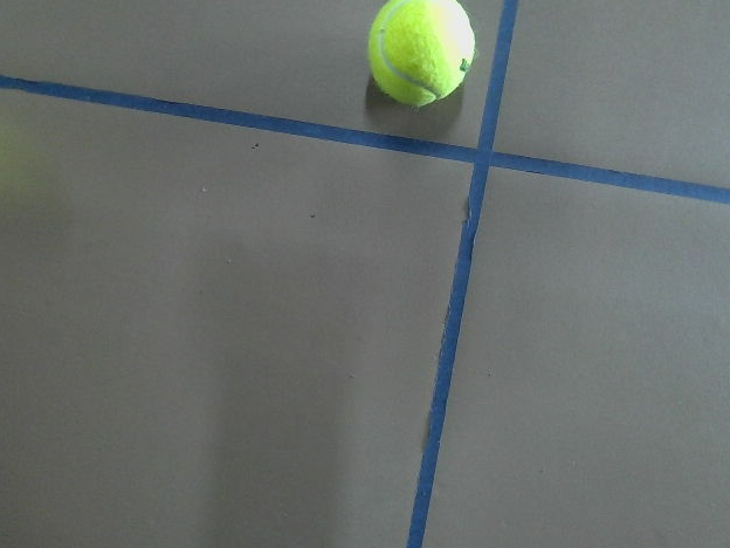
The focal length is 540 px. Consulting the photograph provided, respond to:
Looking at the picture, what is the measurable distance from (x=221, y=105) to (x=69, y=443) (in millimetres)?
265

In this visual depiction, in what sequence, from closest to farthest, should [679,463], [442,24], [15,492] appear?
1. [442,24]
2. [679,463]
3. [15,492]

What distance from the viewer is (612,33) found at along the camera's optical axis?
37.1 cm

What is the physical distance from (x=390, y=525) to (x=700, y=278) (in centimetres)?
26.9

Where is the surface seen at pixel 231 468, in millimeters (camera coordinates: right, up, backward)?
(-94, -137, -380)

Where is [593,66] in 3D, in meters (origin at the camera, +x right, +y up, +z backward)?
(0.157, 0.143, -0.372)

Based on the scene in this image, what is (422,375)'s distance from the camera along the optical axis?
373 millimetres

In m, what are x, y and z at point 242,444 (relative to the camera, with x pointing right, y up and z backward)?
(-0.086, -0.119, -0.380)

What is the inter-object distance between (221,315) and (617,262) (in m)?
0.276

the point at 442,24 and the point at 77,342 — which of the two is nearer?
the point at 442,24

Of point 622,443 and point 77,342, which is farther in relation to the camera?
point 77,342

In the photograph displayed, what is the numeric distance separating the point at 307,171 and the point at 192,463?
221mm

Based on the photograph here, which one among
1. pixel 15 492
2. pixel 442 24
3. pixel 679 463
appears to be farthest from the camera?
pixel 15 492

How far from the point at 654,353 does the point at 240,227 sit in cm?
29.7

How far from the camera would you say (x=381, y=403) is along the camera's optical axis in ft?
1.229

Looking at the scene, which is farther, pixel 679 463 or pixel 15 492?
pixel 15 492

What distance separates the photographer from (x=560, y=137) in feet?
1.220

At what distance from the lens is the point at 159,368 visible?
38.5cm

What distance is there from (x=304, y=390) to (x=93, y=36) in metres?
0.301

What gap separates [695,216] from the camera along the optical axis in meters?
0.365

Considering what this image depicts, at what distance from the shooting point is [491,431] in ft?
1.212

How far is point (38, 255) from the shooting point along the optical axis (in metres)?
0.393

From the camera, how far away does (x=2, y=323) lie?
0.393 metres
